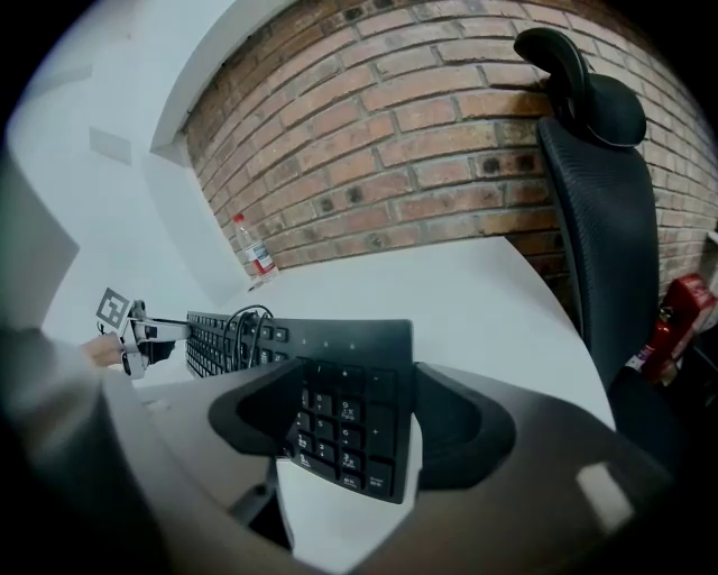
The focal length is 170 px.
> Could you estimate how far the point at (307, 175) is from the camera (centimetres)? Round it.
approx. 36 centimetres
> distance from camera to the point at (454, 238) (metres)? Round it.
approx. 0.34 metres
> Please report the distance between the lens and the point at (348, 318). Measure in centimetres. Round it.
approx. 25 centimetres
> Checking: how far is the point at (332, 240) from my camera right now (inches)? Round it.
approx. 18 inches
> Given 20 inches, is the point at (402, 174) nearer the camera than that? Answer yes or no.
yes
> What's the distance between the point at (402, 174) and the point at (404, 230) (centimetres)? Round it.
approx. 12 centimetres
